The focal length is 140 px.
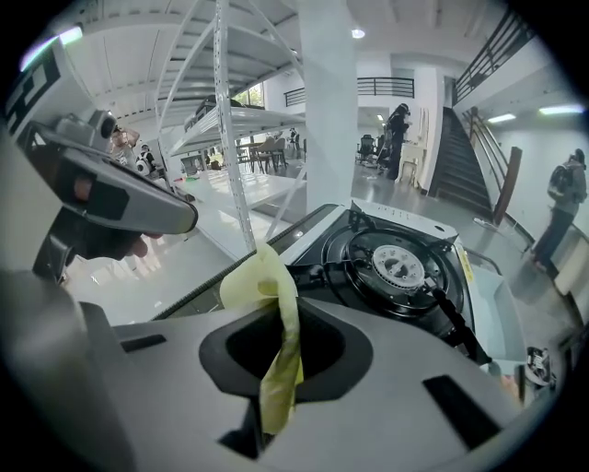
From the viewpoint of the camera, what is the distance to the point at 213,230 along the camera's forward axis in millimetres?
1293

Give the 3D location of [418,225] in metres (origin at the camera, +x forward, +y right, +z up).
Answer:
(0.208, 0.236, 0.009)

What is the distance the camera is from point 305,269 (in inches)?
5.79

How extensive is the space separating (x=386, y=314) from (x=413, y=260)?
92 mm

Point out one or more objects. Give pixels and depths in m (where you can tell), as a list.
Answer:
- stove [405, 268]: 0.144 m
- cloth [271, 296]

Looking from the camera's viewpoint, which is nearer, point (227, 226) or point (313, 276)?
point (313, 276)

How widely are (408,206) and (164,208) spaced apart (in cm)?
226.0

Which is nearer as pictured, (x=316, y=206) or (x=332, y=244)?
(x=332, y=244)

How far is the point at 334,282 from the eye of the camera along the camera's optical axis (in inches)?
5.36

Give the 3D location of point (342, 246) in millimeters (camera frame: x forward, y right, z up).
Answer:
(176, 66, -22)

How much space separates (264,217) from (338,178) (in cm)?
93.6

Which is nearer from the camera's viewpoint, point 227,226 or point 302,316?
point 302,316

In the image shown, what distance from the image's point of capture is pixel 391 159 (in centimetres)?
230.4

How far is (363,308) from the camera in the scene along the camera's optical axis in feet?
0.366

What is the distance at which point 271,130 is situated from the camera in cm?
92.5

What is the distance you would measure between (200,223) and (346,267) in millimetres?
1743

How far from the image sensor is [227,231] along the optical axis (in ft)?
4.144

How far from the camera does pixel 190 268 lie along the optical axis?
1093mm
